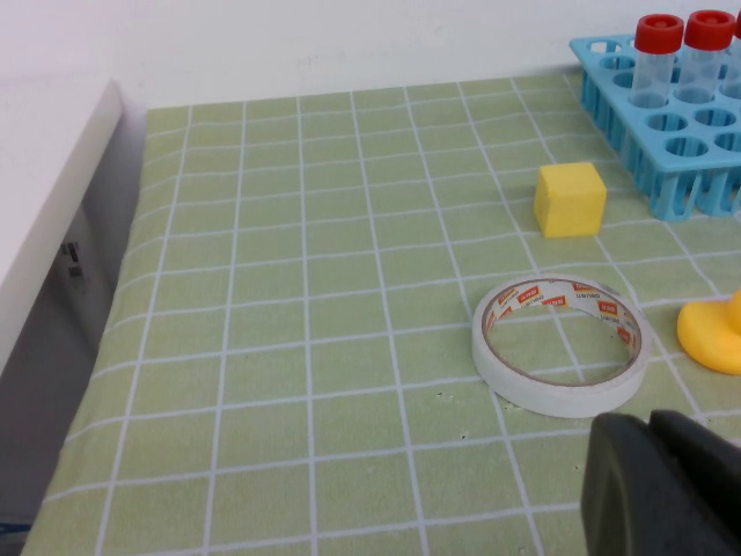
- Suppose the picture is mirrored top-to-bottom. Is the tape roll then to the right or left of the red cap at pixel [660, 31]?
- Left.
- If the red cap at pixel [660, 31] should be pushed away from the tape roll, do the fingers go on its right or left side in the camera image?
- Left.
- If the blue rack at pixel [680, 147] were pushed sideways toward the image's middle, would it go left or right?
- Left.
